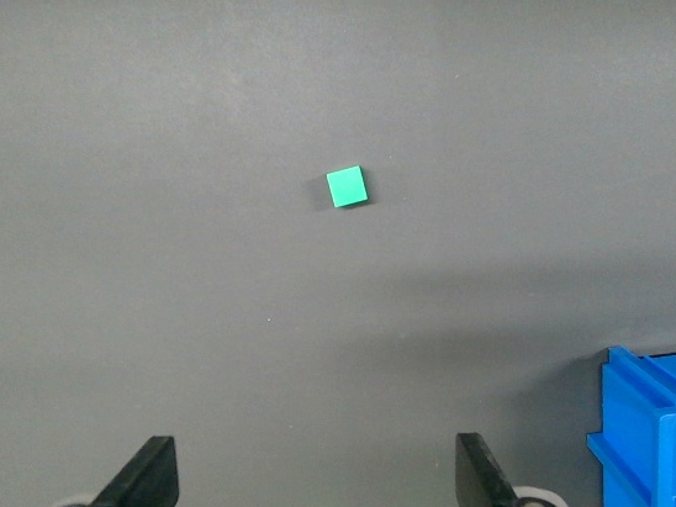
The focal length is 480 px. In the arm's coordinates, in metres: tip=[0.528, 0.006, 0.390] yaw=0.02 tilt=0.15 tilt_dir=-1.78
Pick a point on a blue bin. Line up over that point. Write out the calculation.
Blue bin: pixel (666, 445)
Spot straight below the gripper: (350, 260)
Offset right in the image ~ 0.295 m
Offset up in the image ~ -0.155 m
Image right, in the arm's axes = (cos(yaw), sin(yaw)) = (cos(0.02), sin(0.02)) = (1.000, 0.020)
Image up, in the arm's axes = (-sin(yaw), cos(yaw)) = (-0.020, 1.000)
Move = offset right * image right + offset up * image up = 0.295 * (1.000, 0.020) + (-0.155) * (-0.020, 1.000) = (0.298, -0.149) m
New position = tip + move = (0.528, 0.006) + (0.298, -0.149) = (0.826, -0.143) m
Length of the move = sqrt(0.298**2 + (-0.149)**2) = 0.333 m
Lined up before moving (within 0.02 m)? 0.333 >= 0.02, so no
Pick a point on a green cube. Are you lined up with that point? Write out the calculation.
Green cube: pixel (348, 188)
Spot straight below the gripper: (350, 260)
Offset right in the image ~ 0.001 m
Offset up in the image ~ 0.082 m
Image right, in the arm's axes = (cos(yaw), sin(yaw)) = (cos(0.02), sin(0.02)) = (1.000, 0.020)
Image up, in the arm's axes = (-sin(yaw), cos(yaw)) = (-0.020, 1.000)
Move = offset right * image right + offset up * image up = 0.001 * (1.000, 0.020) + 0.082 * (-0.020, 1.000) = (-0.001, 0.082) m
New position = tip + move = (0.528, 0.006) + (-0.001, 0.082) = (0.527, 0.088) m
Length of the move = sqrt((-0.001)**2 + 0.082**2) = 0.082 m
Lined up (within 0.02 m)? 0.082 >= 0.02, so no
